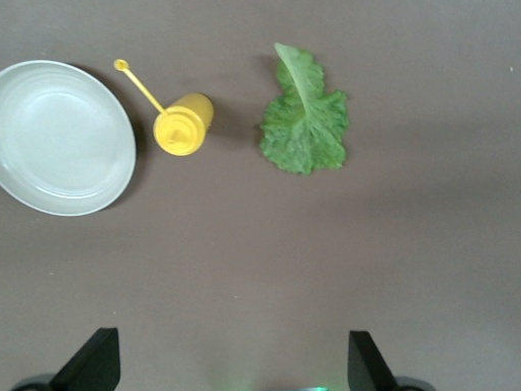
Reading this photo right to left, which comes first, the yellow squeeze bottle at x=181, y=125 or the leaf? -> the leaf
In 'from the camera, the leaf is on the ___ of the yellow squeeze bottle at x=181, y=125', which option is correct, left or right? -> right
